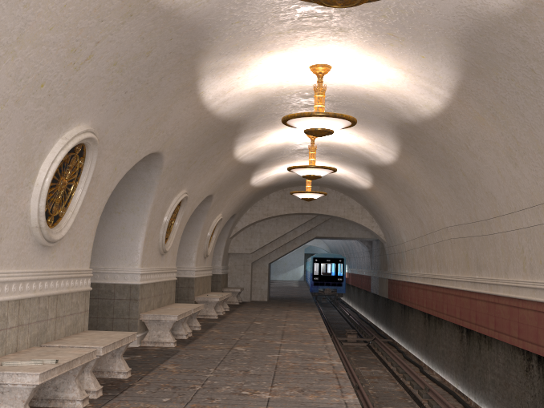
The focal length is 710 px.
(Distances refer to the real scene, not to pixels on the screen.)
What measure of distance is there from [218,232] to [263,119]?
854 centimetres

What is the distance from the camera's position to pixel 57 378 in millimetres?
6526

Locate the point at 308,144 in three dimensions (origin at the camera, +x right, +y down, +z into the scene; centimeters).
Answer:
(81, -131, 1571)

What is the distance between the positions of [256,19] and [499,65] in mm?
2542

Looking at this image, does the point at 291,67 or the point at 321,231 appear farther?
the point at 321,231

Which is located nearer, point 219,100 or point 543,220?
point 543,220

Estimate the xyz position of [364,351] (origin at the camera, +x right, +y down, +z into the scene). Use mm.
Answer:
(2740, 4364, 21034)

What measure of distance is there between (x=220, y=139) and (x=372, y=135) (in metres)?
3.04

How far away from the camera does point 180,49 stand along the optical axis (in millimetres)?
7313

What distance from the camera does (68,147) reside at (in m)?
6.55

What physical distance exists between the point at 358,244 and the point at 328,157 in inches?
667

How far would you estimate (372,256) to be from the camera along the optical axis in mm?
29703

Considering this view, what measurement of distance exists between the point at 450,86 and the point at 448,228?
19.0 feet

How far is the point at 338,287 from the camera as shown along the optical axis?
142ft

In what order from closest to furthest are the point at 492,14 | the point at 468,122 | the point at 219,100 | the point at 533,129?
the point at 492,14 → the point at 533,129 → the point at 468,122 → the point at 219,100

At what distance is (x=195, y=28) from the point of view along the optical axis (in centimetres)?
702

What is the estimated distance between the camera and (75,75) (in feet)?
19.8

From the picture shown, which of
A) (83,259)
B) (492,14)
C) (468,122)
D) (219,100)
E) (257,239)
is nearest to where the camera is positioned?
(492,14)

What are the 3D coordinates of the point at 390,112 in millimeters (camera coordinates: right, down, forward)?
(1869, -1444, 11215)

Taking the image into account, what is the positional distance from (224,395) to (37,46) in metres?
3.92

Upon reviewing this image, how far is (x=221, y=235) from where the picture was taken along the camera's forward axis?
23.0m

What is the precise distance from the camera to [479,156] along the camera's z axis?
9954mm

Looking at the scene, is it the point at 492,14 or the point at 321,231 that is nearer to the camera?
the point at 492,14
